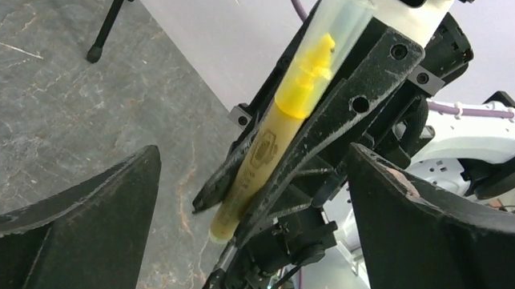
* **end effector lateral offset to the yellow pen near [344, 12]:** 1 inch to the right
